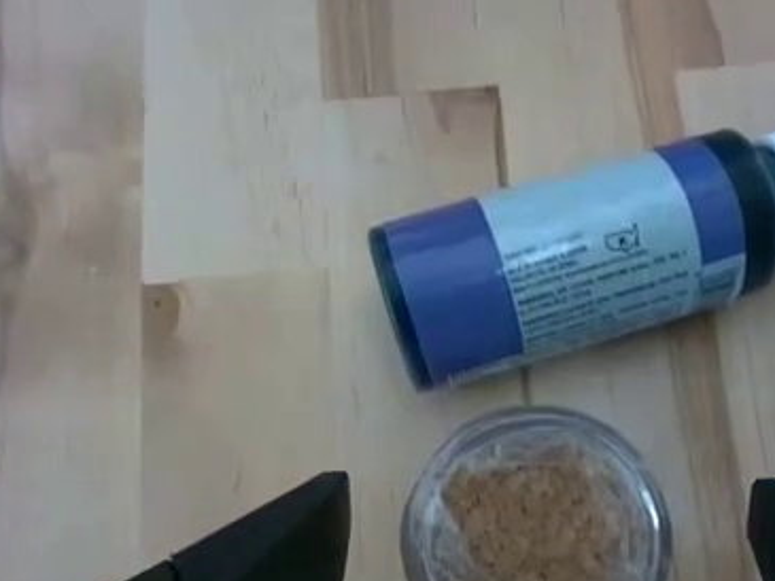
Q: From where this photo was taken, how far away is the purple bottle near [623, 230]?
A: 12.6 centimetres
Q: From where this photo was taken, how far away is the jar near [536, 541]?
A: 9.1 centimetres
Q: Please tell me how far I should go up or down in the tool frame to center on the purple bottle near [623, 230].
A: up 3.9 centimetres
